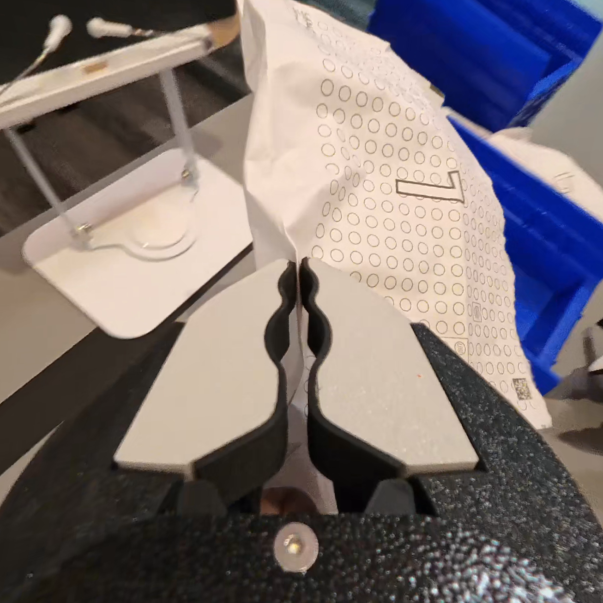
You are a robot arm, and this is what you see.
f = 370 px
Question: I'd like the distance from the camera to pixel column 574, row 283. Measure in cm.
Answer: 44.4 cm.

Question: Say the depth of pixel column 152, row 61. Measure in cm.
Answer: 29.4 cm.

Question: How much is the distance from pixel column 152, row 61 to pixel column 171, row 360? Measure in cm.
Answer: 30.9 cm.

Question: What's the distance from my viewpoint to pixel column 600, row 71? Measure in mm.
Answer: 952 mm.

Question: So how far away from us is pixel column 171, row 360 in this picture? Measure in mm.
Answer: 83 mm.

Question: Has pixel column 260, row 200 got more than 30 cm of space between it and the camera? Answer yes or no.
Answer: No.

